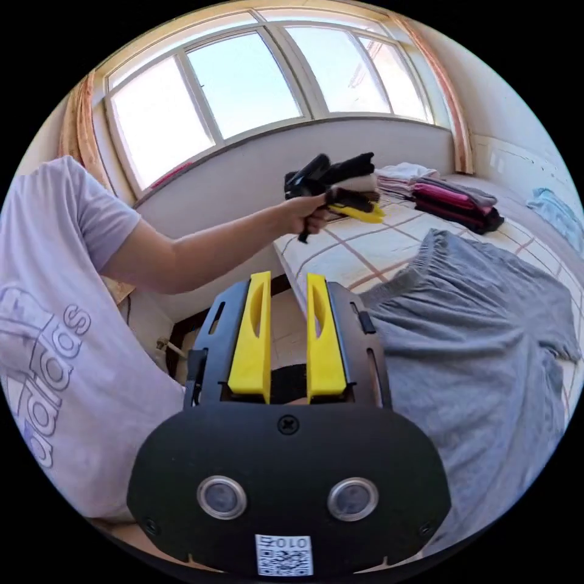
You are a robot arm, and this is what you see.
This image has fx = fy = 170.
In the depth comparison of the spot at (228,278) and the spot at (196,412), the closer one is the spot at (196,412).
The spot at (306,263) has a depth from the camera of 52.0 cm.
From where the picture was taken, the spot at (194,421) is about 4.2 cm away.
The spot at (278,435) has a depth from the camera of 4.2 cm.
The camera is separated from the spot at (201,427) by 4.1 cm.
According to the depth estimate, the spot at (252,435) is 4.1 cm from the camera.
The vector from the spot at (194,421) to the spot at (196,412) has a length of 0.3 cm.
